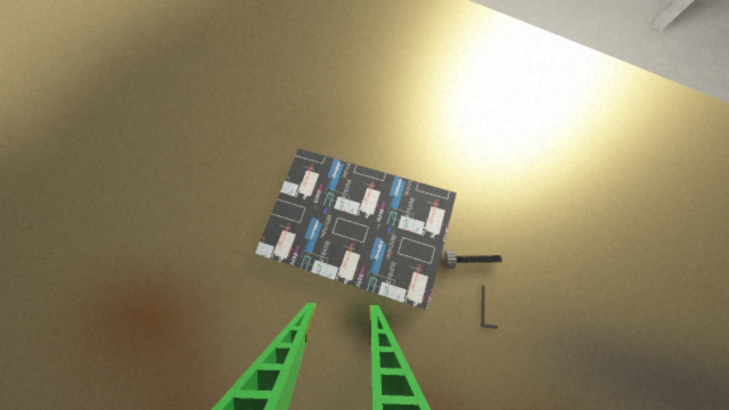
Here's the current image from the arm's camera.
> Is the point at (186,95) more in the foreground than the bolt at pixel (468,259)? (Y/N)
N
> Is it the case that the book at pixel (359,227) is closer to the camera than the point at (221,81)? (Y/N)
Y
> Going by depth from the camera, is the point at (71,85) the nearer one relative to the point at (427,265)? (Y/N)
N
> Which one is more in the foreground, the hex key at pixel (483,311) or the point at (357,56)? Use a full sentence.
The hex key at pixel (483,311) and the point at (357,56) differ in depth, and the closer of them is the hex key at pixel (483,311).
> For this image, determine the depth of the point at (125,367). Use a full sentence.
The distance between the lens and the point at (125,367) is 31 centimetres.
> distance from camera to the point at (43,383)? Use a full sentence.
The point at (43,383) sits 30 centimetres from the camera.
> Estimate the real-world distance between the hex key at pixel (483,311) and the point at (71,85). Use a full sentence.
The distance from the hex key at pixel (483,311) to the point at (71,85) is 59 centimetres.
